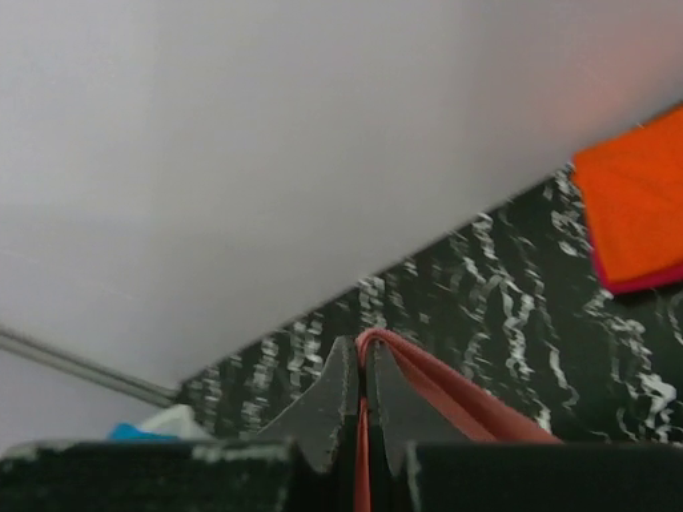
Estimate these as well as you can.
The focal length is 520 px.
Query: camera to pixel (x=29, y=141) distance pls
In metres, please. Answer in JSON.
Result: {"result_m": 0.65}
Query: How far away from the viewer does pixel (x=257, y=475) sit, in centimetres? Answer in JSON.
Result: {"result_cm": 3}
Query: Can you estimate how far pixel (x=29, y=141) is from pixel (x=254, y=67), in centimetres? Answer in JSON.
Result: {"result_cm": 29}
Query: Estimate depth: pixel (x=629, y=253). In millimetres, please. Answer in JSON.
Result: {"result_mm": 574}
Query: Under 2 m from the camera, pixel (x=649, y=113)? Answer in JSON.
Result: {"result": true}
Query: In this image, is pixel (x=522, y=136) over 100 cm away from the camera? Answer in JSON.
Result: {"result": false}
